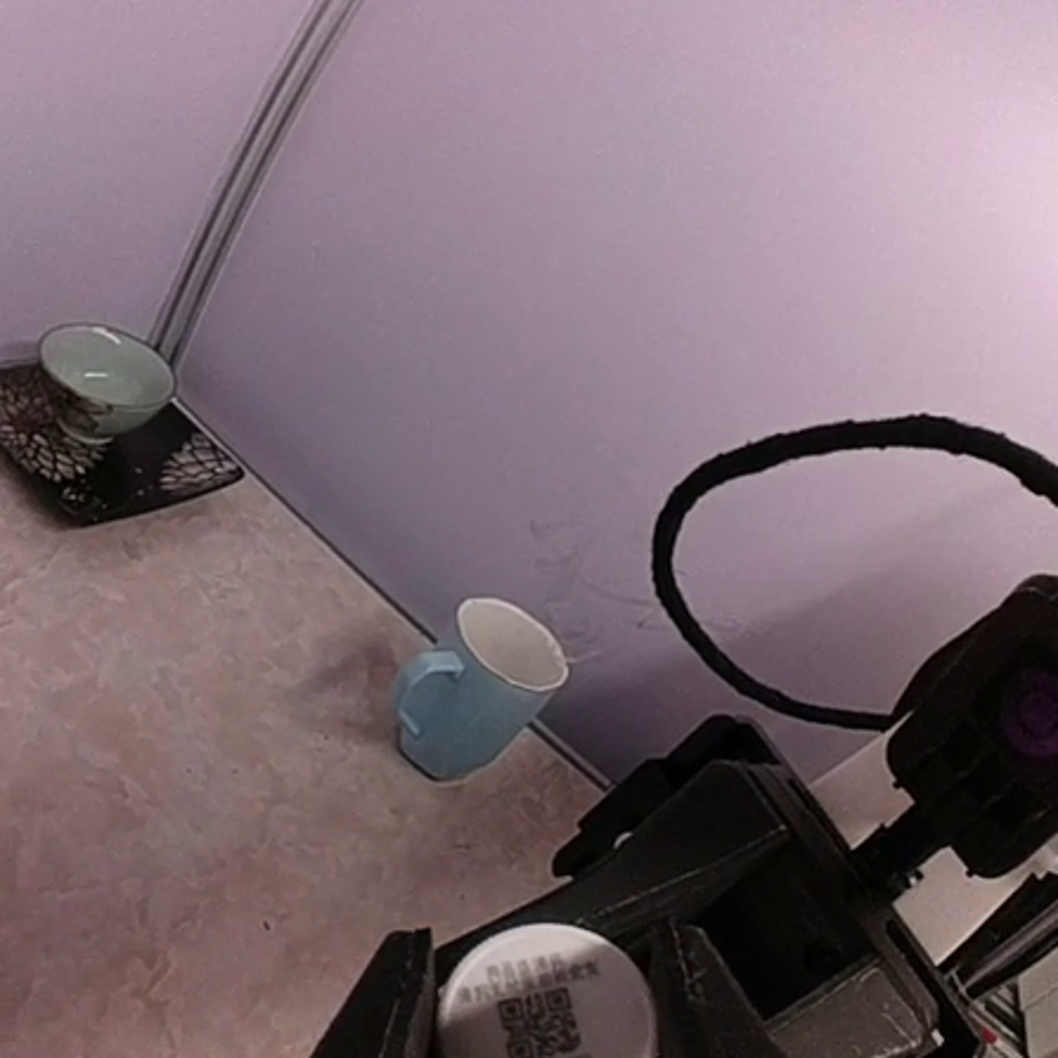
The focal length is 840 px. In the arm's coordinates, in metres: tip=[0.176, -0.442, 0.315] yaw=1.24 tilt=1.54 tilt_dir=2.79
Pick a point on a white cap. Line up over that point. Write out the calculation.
White cap: at (547, 1016)
Spot straight below the gripper: (543, 963)
Error right in the picture ≈ -0.003 m
Error up in the picture ≈ -0.010 m
Picture right, in the arm's axes = (cos(yaw), sin(yaw)) = (cos(1.24), sin(1.24)) = (0.325, 0.946)
Picture up, in the arm's axes = (-sin(yaw), cos(yaw)) = (-0.946, 0.325)
Move = error right × picture right + error up × picture up = -0.003 × (0.325, 0.946) + (-0.010) × (-0.946, 0.325) = (0.008, -0.006) m
New position = tip + move = (0.176, -0.442) + (0.008, -0.006) = (0.184, -0.448) m
Distance to move = √(0.008² + (-0.006)²) = 0.010 m
Already lined up (within 0.02 m)? 0.010 < 0.02, so yes
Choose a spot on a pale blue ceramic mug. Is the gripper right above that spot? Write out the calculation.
Pale blue ceramic mug: at (465, 697)
Spot straight below the gripper: (543, 963)
Error right in the picture ≈ 0.090 m (measured parallel to the ground, though from here the point appears left of the landing spot)
Error up in the picture ≈ 0.346 m
Picture right, in the arm's axes = (cos(yaw), sin(yaw)) = (cos(1.24), sin(1.24)) = (0.325, 0.946)
Picture up, in the arm's axes = (-sin(yaw), cos(yaw)) = (-0.946, 0.325)
Move = error right × picture right + error up × picture up = 0.090 × (0.325, 0.946) + 0.346 × (-0.946, 0.325) = (-0.298, 0.198) m
New position = tip + move = (0.176, -0.442) + (-0.298, 0.198) = (-0.122, -0.244) m
Distance to move = √((-0.298)² + 0.198²) = 0.358 m
Lined up (within 0.02 m)? 0.358 ≥ 0.02, so no
